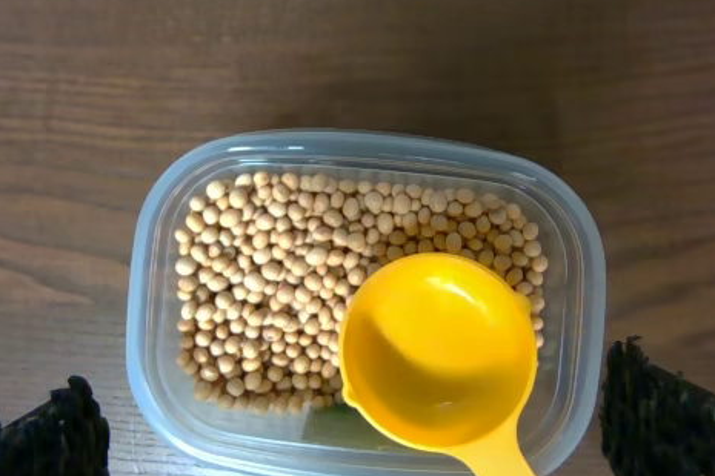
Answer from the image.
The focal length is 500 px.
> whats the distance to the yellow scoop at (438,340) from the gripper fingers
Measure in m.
That's about 0.089 m.
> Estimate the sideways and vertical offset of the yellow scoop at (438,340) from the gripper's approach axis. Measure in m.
Move the gripper 0.036 m right and 0.034 m down.
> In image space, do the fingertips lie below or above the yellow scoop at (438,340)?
In the image, the fingertips are below the yellow scoop at (438,340).
